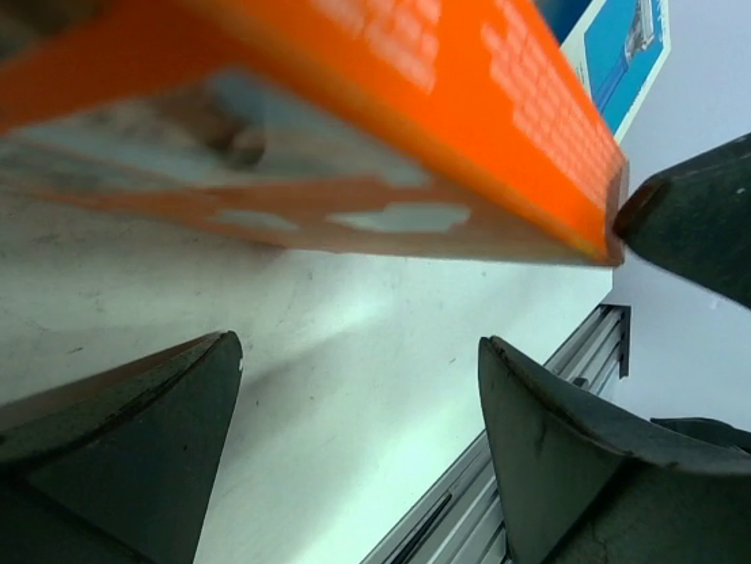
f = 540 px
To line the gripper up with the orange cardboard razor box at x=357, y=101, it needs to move 4 millimeters to the right.
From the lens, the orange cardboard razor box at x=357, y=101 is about 46 millimeters away.
